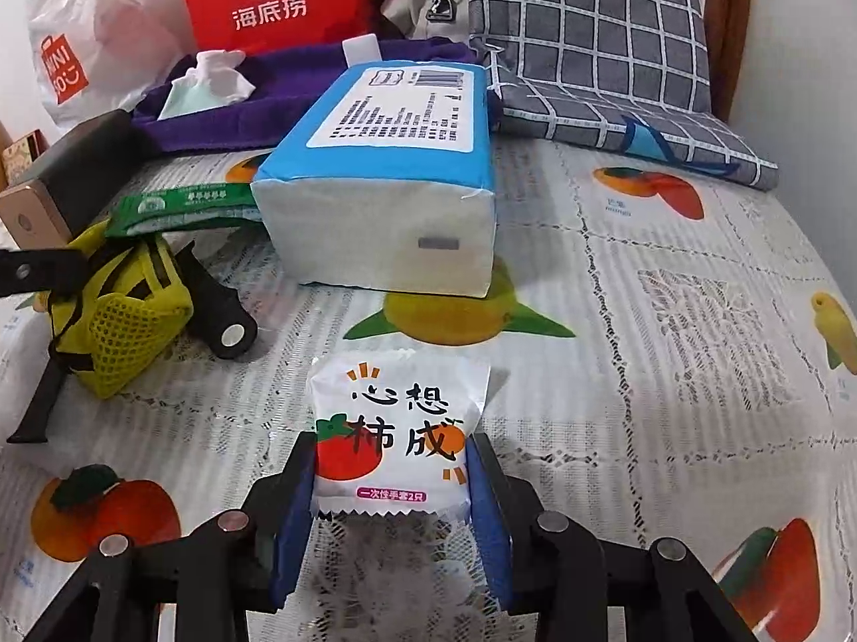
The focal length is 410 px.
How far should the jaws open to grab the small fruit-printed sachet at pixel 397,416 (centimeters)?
4.4

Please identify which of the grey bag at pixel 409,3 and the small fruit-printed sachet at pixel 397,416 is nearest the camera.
small fruit-printed sachet

